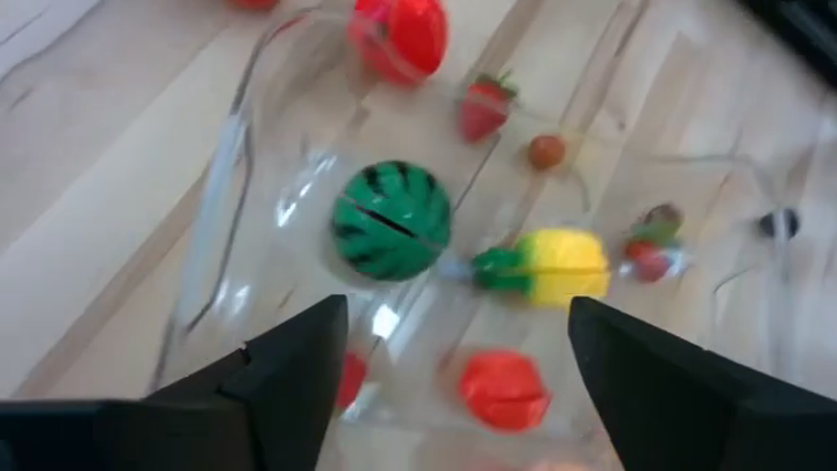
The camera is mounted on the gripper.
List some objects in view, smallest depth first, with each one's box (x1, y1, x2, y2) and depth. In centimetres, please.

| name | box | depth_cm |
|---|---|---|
| green toy watermelon | [332, 161, 451, 281] | 20.4 |
| red toy vegetable | [459, 349, 551, 432] | 21.6 |
| yellow toy pineapple | [471, 229, 609, 309] | 23.7 |
| red toy vegetable | [349, 0, 447, 85] | 23.8 |
| clear plastic container | [154, 10, 791, 470] | 25.5 |
| red toy strawberry | [459, 72, 518, 143] | 26.8 |
| small orange ball | [527, 135, 566, 170] | 28.5 |
| red toy strawberry | [624, 241, 672, 283] | 29.4 |
| small black ball | [757, 208, 800, 238] | 35.8 |

